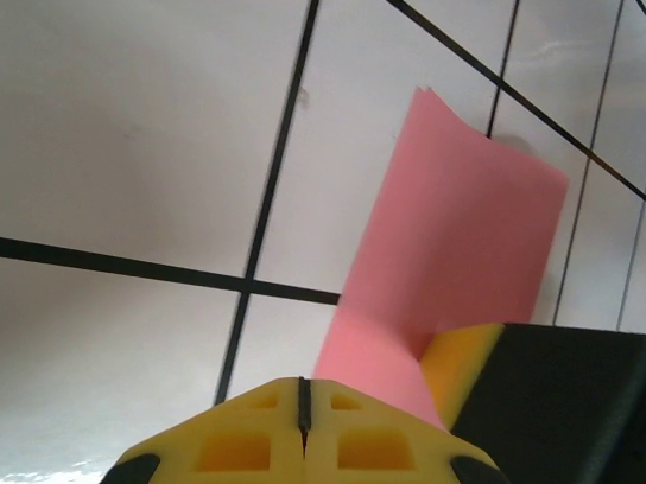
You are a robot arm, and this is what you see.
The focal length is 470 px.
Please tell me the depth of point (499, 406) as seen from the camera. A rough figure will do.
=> It's 13 cm away.
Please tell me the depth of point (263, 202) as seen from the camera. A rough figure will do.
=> It's 13 cm away.
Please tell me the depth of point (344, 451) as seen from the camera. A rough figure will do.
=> It's 7 cm away.
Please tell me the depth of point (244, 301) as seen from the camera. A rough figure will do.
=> It's 13 cm away.
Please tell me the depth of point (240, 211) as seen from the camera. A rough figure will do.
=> It's 13 cm away.
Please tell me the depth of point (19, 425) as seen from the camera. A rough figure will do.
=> It's 10 cm away.
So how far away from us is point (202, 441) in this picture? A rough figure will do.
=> About 7 cm.
